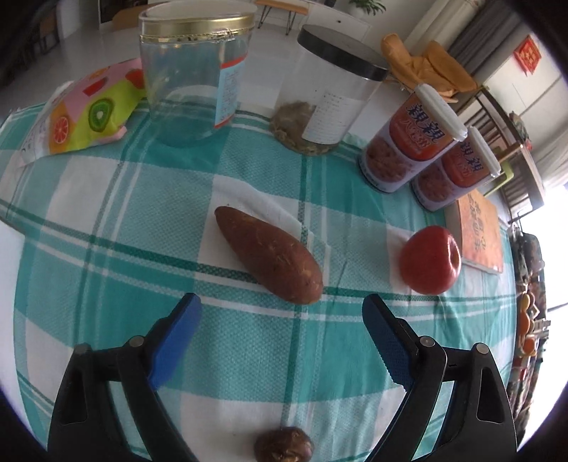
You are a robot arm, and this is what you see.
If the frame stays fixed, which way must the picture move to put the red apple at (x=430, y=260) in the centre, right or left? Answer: Left.
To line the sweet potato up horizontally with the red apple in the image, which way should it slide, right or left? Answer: Right.
